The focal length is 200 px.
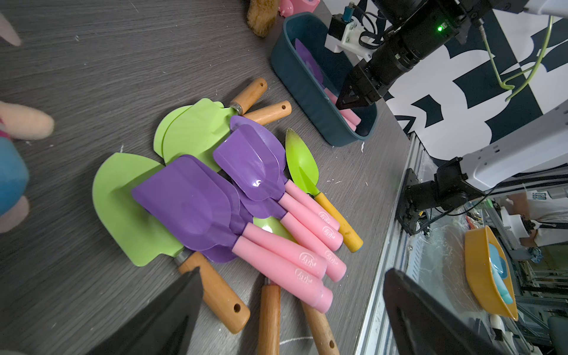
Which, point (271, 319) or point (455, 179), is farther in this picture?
point (455, 179)

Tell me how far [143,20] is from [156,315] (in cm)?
31.6

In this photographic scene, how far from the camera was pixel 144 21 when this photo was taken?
0.25m

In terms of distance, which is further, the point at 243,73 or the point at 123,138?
the point at 243,73

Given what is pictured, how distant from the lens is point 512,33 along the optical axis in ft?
1.61

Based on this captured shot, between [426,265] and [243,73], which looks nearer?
[243,73]

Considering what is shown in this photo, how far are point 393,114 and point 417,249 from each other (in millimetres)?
410

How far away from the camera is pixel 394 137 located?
0.62 m

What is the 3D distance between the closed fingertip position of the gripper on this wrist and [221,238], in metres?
0.12

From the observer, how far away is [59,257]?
0.15m

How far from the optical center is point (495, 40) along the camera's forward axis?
0.51m

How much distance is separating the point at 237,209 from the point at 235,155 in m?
0.06

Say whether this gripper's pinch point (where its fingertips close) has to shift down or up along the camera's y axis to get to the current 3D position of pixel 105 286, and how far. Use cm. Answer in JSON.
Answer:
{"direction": "down", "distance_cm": 3.7}

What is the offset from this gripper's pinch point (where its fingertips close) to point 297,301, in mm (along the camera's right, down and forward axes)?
(11, 107, 161)

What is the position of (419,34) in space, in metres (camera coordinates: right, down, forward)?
(0.176, -0.171, 0.266)

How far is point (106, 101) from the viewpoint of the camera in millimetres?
198

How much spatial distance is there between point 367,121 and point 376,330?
0.37m

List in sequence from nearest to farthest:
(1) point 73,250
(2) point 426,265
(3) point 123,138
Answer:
1. (1) point 73,250
2. (3) point 123,138
3. (2) point 426,265

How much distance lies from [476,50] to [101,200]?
834 mm

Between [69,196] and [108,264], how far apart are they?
0.06 meters

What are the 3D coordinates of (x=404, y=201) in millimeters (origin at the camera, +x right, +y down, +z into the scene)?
(290, 72, 499)

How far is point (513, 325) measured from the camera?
62.3 centimetres

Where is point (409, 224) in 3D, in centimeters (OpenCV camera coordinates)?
(28.4, 12.0, 46.9)

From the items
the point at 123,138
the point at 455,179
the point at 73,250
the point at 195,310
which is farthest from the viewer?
the point at 455,179

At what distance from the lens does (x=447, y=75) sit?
601mm

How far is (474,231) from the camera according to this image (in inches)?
26.10

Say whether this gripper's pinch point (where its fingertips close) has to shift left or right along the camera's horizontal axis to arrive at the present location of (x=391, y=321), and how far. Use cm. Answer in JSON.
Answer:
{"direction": "right", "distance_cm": 4.8}
